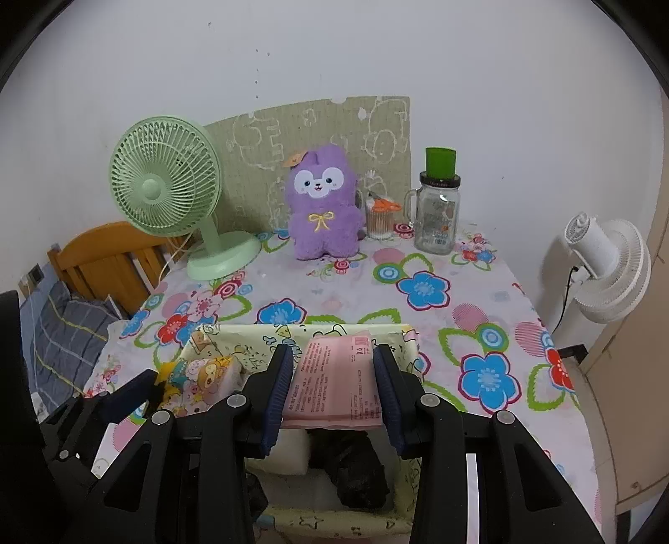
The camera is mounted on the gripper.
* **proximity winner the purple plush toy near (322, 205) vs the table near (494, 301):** table
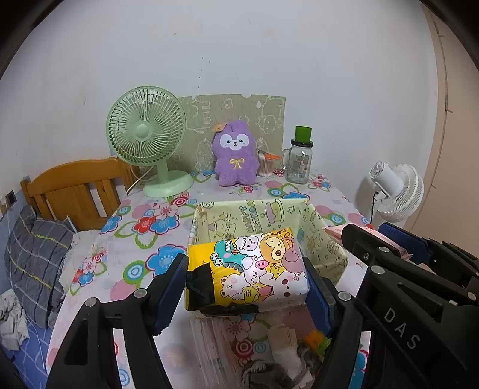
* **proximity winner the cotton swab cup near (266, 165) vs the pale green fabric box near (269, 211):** pale green fabric box
